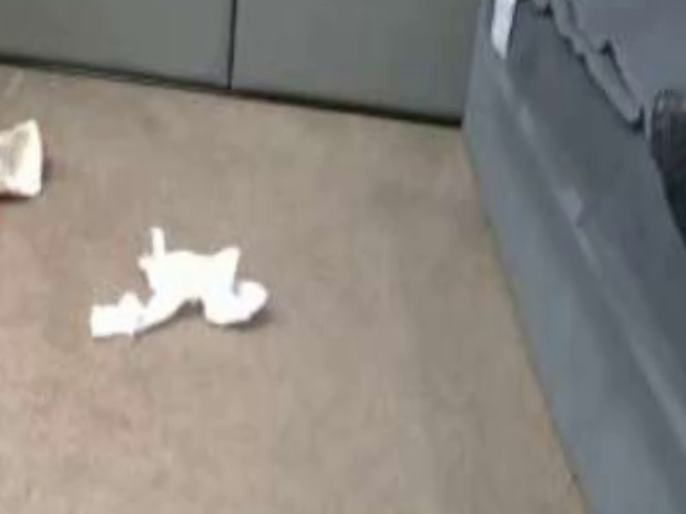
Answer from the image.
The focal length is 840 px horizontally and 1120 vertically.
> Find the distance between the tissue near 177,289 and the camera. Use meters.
about 0.978 m
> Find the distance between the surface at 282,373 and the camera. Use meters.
about 0.916 m
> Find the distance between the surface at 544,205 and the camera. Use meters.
about 0.964 m
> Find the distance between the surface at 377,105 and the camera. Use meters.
about 1.504 m
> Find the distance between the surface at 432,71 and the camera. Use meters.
about 1.484 m
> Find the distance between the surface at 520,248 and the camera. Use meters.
about 1.067 m
